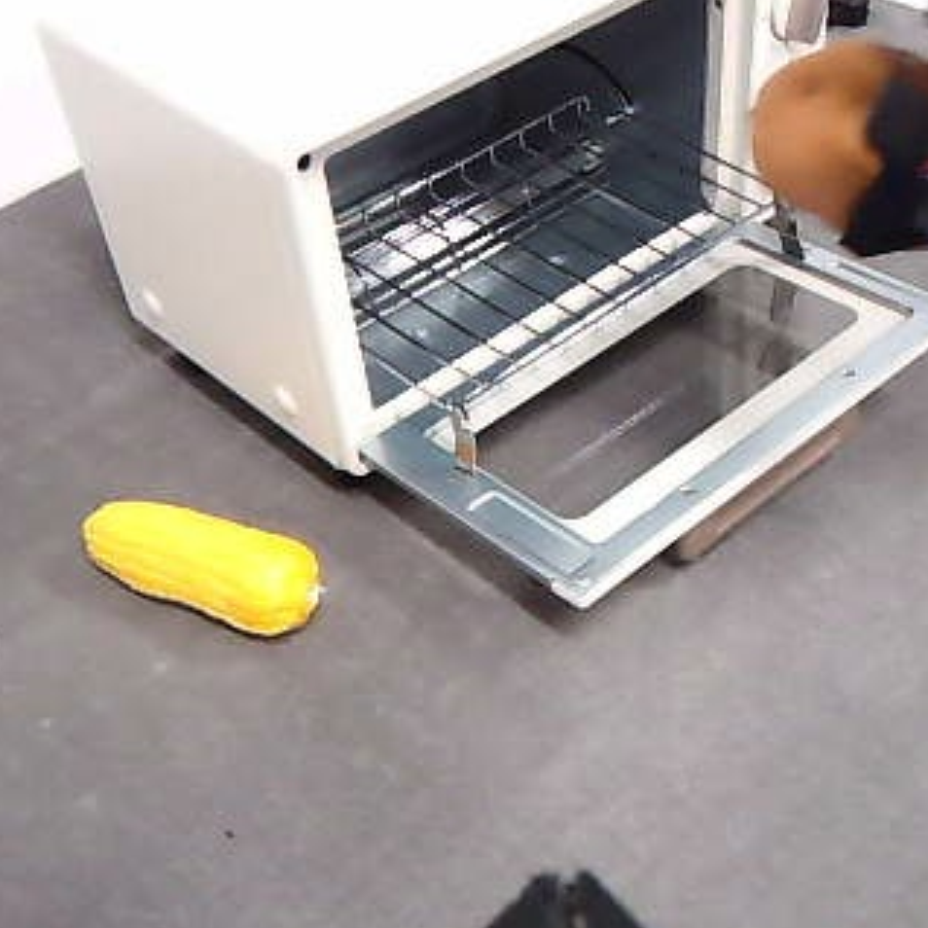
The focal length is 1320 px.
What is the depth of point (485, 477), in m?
0.639
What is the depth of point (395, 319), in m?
0.766
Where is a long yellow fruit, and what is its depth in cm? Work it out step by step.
Pixel: (252, 576)
Edge pixels: (188, 605), (214, 519)
Apparent size = √((214 - 188)² + (605 - 519)²) = 90 px
Real size ≈ 4.3 cm
Distance = focal length · real size / apparent size = 1320 · 4.3 / 90 = 63.1 cm
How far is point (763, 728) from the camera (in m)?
0.581
